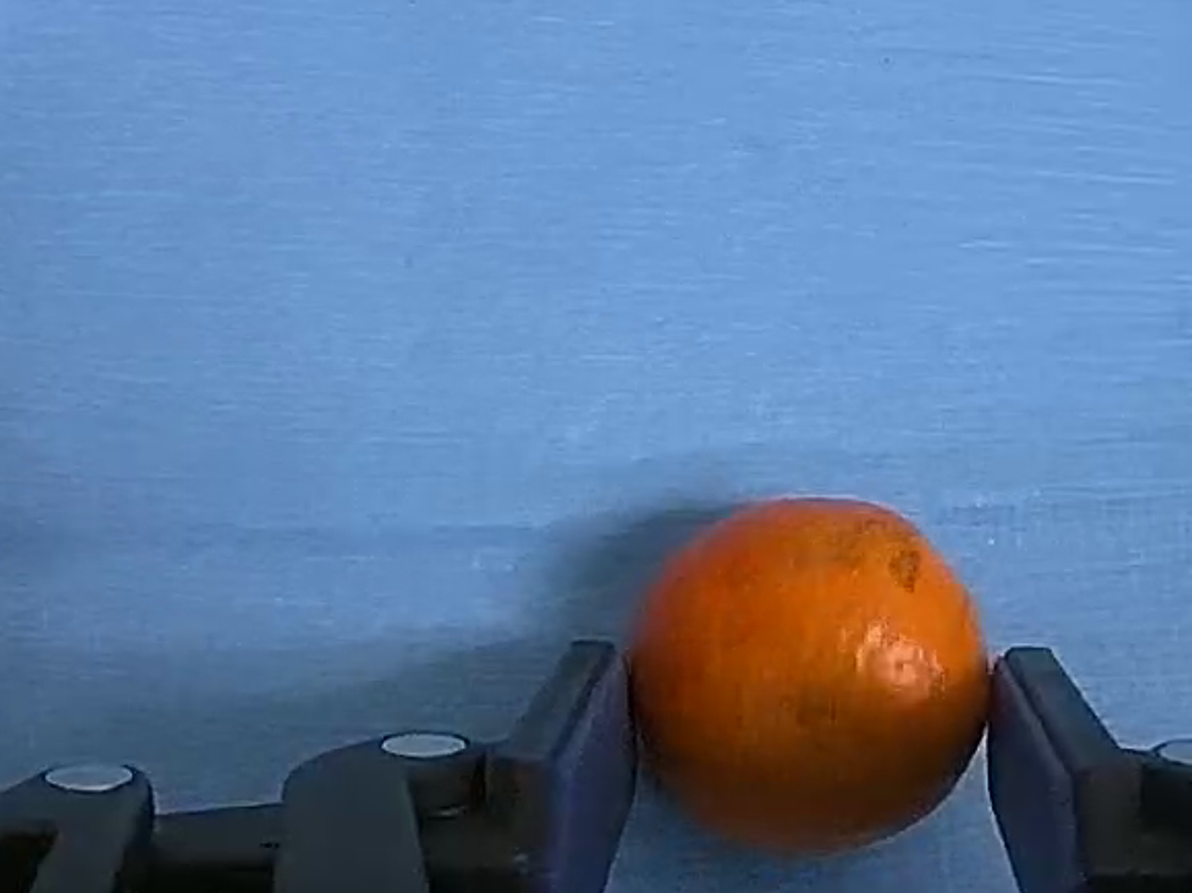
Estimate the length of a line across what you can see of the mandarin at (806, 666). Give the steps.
Actual span ≈ 3.5 cm
Edges: (786, 499), (830, 851)
Span in the image = √((830 − 786)² + (851 − 499)²) = 355 px
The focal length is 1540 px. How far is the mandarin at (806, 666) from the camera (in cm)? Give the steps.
Distance = focal length × actual span ÷ span in the image = 1540 × 3.5 ÷ 355 = 15.2 cm
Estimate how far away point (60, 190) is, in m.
0.18
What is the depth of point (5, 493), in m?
0.16
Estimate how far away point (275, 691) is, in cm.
16.5
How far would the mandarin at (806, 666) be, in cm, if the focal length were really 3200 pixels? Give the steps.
Distance = focal length × actual span ÷ span in the image = 3200 × 3.5 ÷ 355 = 31.5 cm
